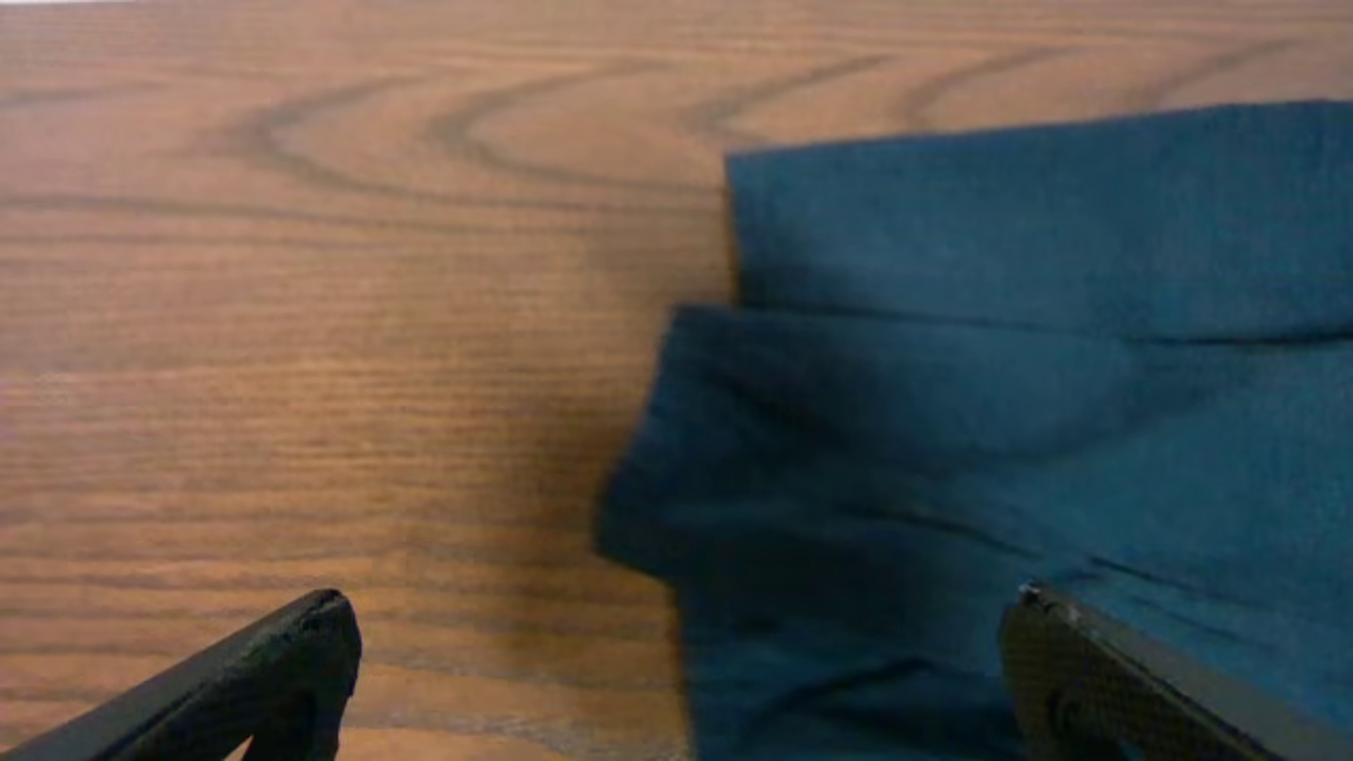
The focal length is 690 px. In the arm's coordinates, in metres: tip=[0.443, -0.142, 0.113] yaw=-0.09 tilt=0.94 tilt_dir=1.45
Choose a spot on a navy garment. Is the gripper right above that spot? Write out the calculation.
Navy garment: pixel (1017, 387)
Spot straight below the gripper: (661, 685)
Error right in the image ≈ 0.124 m
Error up in the image ≈ 0.097 m
Image right, in the arm's axes = (cos(yaw), sin(yaw)) = (cos(-0.09), sin(-0.09)) = (0.996, -0.090)
Image up, in the arm's axes = (-sin(yaw), cos(yaw)) = (0.090, 0.996)
Move = error right × image right + error up × image up = 0.124 × (0.996, -0.090) + 0.097 × (0.090, 0.996) = (0.132, 0.085) m
Goal = tip + move = (0.443, -0.142) + (0.132, 0.085) = (0.575, -0.057) m
Distance to move = √(0.132² + 0.085²) = 0.157 m
Lined up (within 0.02 m)? 0.157 ≥ 0.02, so no
